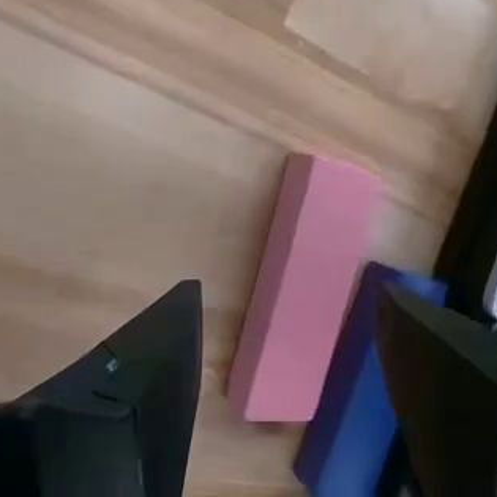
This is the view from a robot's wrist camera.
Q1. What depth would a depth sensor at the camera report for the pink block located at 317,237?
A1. Around 5.9 inches.

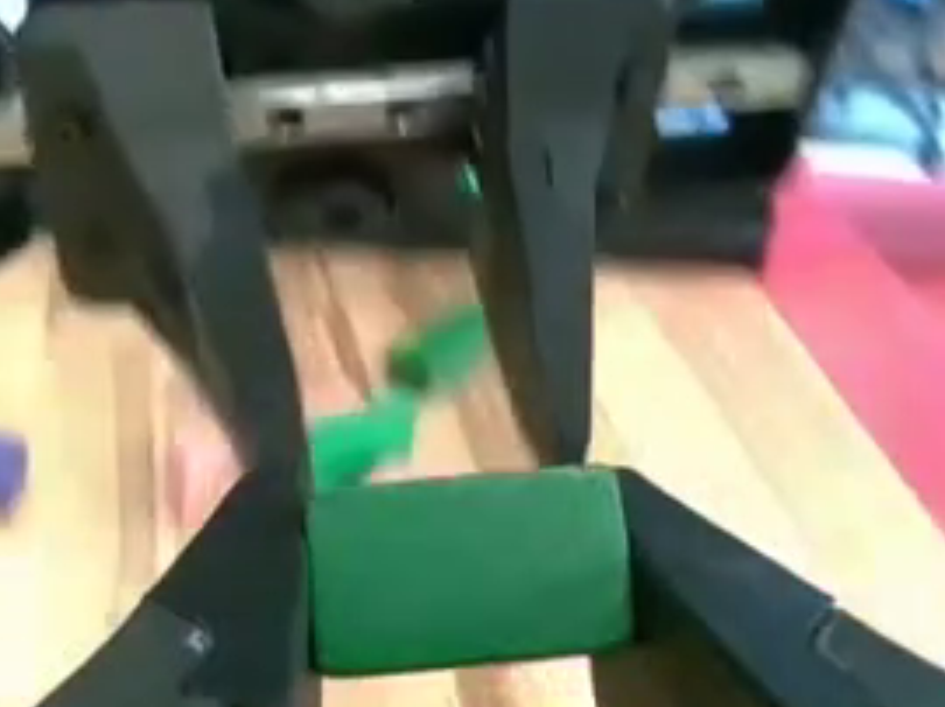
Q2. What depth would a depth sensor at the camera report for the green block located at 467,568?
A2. Around 3.3 inches.

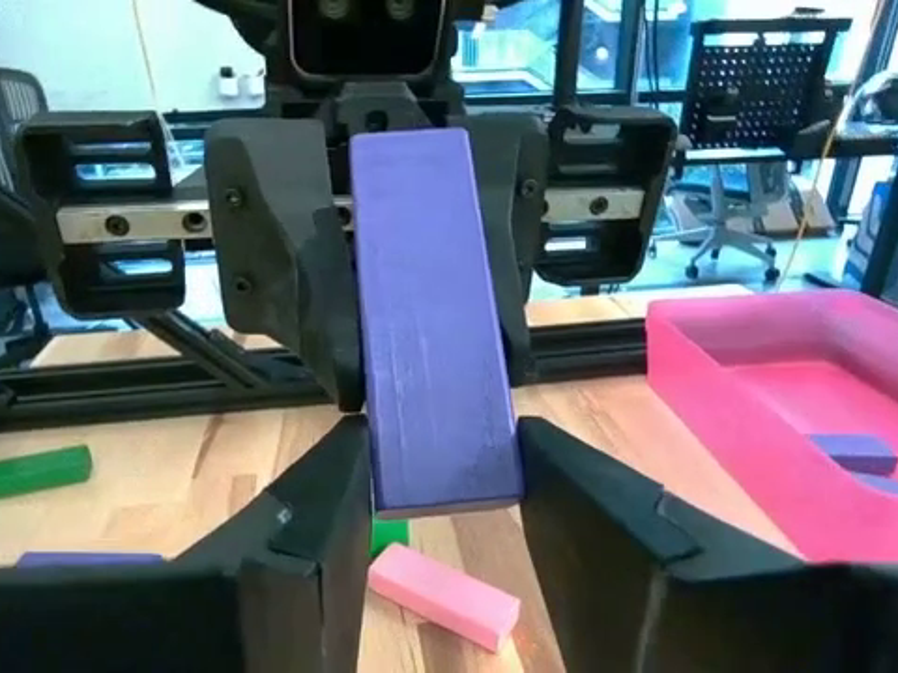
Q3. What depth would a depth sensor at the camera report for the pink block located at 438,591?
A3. Around 11.7 inches.

